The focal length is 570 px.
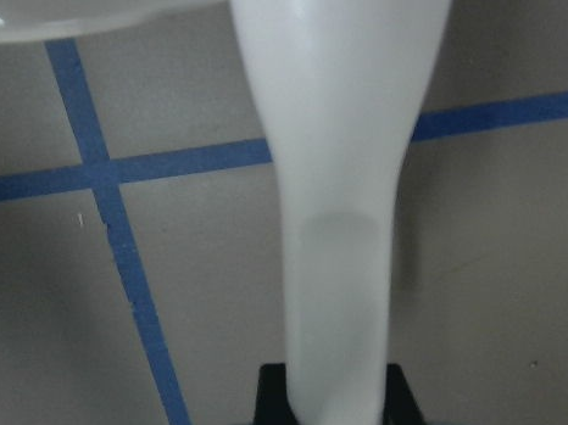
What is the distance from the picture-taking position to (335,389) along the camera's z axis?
4.62 inches

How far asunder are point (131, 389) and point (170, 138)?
123 millimetres

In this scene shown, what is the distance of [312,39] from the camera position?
94 mm

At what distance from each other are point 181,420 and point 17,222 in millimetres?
118

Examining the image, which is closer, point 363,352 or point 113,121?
point 363,352

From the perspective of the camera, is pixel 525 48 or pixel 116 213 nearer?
pixel 525 48

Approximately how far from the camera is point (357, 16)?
92 mm

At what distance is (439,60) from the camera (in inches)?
7.34

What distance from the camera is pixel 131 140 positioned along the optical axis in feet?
0.651

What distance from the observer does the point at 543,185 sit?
0.685 ft

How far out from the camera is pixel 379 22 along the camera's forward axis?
9.3 cm

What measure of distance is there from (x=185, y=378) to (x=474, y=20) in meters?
0.186

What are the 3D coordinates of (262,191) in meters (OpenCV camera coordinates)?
(-0.008, -0.008, 0.209)

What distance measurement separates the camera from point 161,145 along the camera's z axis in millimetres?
200

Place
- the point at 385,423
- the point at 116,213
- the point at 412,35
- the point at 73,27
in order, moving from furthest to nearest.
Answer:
the point at 116,213
the point at 73,27
the point at 385,423
the point at 412,35

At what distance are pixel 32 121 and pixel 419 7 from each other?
0.148 m

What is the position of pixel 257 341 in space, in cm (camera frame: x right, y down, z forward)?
(-1.1, 5.5, 24.3)

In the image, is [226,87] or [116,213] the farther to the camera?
[116,213]

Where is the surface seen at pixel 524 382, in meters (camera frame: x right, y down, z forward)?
(0.109, 0.077, 0.257)

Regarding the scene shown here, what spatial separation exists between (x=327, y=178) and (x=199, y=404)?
0.620ft

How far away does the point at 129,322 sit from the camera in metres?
0.237

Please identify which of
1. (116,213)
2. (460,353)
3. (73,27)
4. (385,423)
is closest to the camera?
(385,423)

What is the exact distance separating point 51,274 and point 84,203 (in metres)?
0.036
